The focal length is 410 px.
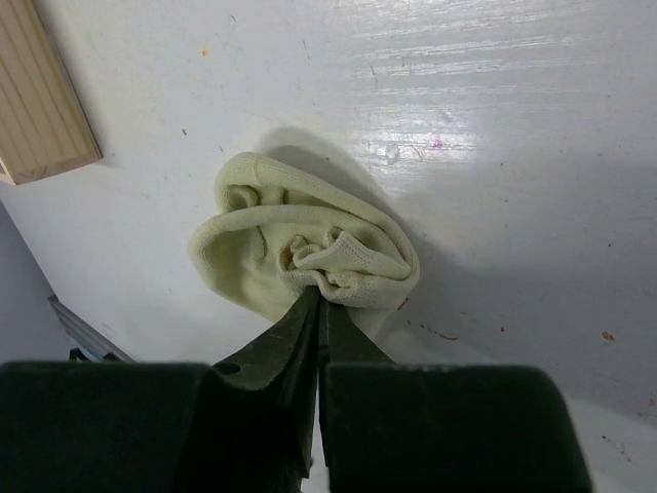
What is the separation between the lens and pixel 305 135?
13.8cm

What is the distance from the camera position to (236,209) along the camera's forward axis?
15.7cm

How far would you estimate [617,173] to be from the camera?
8.6 cm

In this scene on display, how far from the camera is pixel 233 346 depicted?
0.26m

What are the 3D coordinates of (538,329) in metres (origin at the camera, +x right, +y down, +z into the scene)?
(0.058, 0.024, 0.116)

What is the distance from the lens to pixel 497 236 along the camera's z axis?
0.363ft

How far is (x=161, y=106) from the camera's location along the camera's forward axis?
18.5cm

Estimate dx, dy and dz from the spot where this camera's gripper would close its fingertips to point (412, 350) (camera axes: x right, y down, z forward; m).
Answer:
(0.034, 0.022, 0.005)

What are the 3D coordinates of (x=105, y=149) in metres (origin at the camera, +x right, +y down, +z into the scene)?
(-0.143, -0.059, 0.247)

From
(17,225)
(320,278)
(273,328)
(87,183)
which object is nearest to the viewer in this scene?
(273,328)

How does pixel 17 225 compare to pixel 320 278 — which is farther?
pixel 17 225

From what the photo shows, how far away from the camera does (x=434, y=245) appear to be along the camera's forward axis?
0.412 ft

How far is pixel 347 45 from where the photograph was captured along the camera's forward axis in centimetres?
11.2

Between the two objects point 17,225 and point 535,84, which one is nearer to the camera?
point 535,84

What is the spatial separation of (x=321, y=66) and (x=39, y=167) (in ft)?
0.64

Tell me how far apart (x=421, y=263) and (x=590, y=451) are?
78 millimetres

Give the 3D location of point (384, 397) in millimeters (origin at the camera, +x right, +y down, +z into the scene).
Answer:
(4, 12, 32)

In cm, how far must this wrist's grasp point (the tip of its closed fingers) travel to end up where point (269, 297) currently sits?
3.5

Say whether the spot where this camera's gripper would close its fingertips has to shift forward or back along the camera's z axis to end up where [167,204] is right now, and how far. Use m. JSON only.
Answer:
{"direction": "forward", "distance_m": 0.079}

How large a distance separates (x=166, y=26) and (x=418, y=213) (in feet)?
0.41

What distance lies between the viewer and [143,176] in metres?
0.23

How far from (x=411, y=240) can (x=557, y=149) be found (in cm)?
5.1

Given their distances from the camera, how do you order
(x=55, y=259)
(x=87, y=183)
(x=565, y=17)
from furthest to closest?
1. (x=55, y=259)
2. (x=87, y=183)
3. (x=565, y=17)

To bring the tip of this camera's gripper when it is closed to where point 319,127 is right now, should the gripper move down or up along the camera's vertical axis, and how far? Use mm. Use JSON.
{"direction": "up", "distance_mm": 57}

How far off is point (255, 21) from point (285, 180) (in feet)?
0.17

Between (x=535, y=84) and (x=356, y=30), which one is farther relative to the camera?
(x=356, y=30)

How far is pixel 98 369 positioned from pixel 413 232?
10.5 cm
